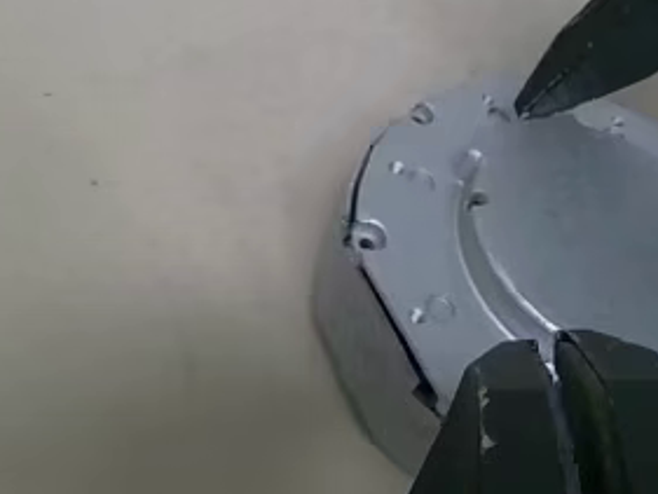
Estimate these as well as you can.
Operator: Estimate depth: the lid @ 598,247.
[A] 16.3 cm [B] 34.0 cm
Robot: A
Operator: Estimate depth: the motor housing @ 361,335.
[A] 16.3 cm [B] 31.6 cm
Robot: A
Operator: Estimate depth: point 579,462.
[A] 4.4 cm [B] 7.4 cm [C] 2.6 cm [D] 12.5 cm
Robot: B
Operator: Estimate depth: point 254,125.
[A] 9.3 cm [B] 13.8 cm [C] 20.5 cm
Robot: C
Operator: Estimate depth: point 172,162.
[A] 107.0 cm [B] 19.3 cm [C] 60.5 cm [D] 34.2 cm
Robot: B
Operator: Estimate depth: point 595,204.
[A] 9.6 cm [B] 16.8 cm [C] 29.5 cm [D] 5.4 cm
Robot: B
